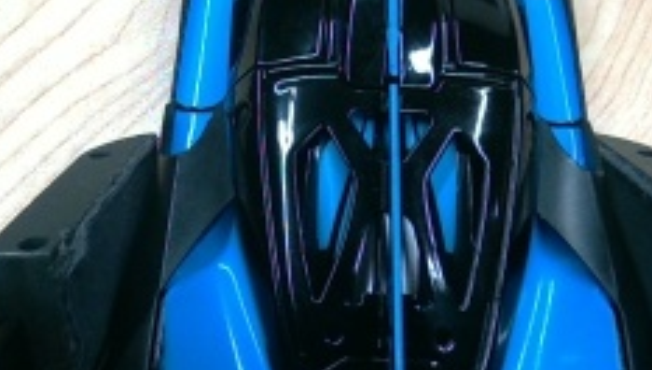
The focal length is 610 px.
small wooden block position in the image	No small wooden block in view.
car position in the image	[390, 144]
